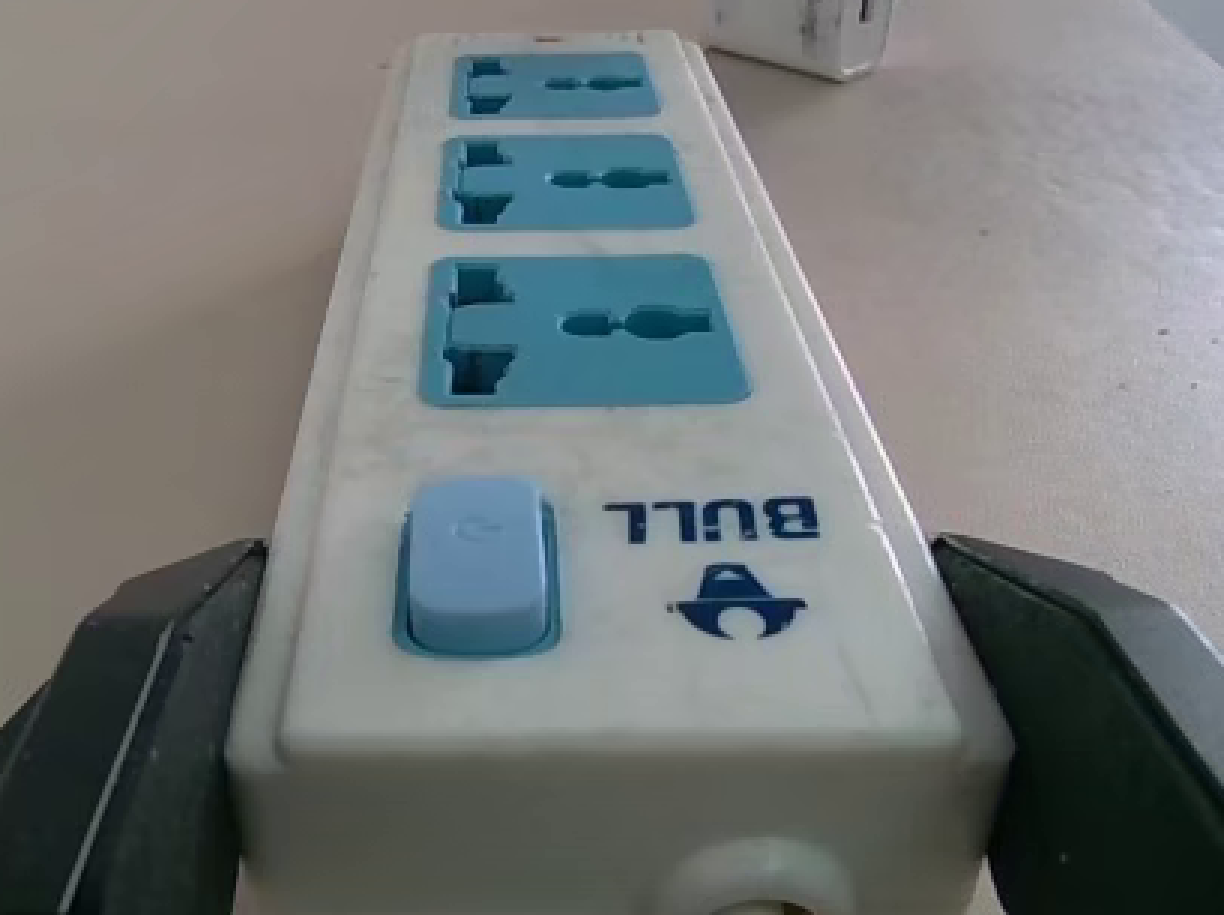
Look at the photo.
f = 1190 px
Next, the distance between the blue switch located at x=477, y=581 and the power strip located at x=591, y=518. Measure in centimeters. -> 1.6
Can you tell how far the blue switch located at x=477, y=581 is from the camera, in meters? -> 0.089
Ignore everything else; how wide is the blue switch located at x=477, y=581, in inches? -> 0.5
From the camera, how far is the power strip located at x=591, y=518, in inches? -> 4.0
